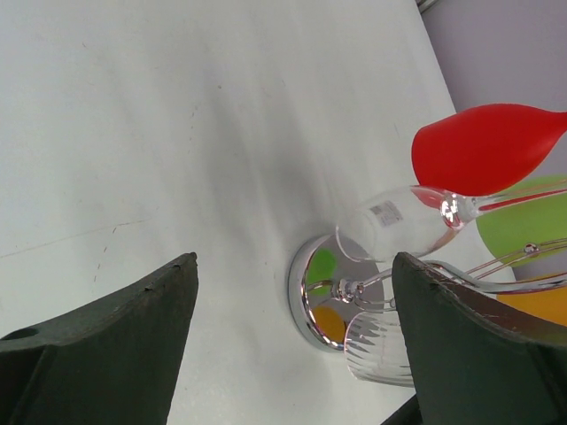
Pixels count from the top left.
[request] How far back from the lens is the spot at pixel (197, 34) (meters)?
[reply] 0.461 m.
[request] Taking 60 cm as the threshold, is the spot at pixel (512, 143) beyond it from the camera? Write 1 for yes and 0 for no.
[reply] 0
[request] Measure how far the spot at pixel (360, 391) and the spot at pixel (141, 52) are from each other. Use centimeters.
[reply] 46.7 cm.
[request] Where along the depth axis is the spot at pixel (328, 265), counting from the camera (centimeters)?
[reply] 46.4 cm.
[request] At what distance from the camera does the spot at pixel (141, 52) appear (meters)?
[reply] 0.412 m.
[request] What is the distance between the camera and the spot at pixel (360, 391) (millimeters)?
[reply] 465 mm.
